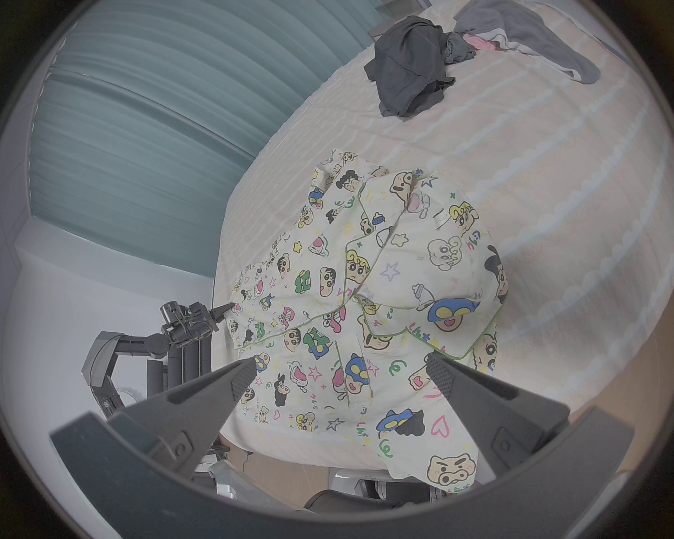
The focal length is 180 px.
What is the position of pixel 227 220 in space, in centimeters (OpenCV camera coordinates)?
(-68.4, -30.9, 101.6)

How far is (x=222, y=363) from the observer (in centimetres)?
52.2

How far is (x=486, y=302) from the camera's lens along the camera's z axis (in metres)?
0.133

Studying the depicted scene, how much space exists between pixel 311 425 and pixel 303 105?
1.340 metres

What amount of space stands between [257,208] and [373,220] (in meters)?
0.571

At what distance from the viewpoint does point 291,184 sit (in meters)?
0.512

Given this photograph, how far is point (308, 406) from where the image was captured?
246 millimetres

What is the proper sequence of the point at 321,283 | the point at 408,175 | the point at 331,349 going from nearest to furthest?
1. the point at 408,175
2. the point at 331,349
3. the point at 321,283

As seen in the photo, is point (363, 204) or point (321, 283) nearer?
point (363, 204)

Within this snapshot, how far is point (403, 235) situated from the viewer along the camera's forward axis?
0.729 feet

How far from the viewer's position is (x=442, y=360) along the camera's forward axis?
0.250 feet

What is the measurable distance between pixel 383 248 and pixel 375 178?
10.4 centimetres

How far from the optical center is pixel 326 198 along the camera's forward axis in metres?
0.328

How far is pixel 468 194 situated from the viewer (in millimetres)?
181

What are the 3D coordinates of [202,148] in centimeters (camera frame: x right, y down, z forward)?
(-101.7, -91.5, 101.1)

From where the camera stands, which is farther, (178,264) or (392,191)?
(178,264)

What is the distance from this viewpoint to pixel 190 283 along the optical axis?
6.134ft

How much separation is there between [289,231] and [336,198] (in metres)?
0.135

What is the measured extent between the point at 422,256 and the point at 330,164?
1.033 feet

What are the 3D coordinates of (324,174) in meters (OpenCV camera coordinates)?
(-0.024, -0.192, 0.339)

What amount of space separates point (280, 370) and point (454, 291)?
12.42 inches

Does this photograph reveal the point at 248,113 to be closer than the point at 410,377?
No

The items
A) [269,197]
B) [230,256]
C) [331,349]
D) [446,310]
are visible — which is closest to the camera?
[446,310]
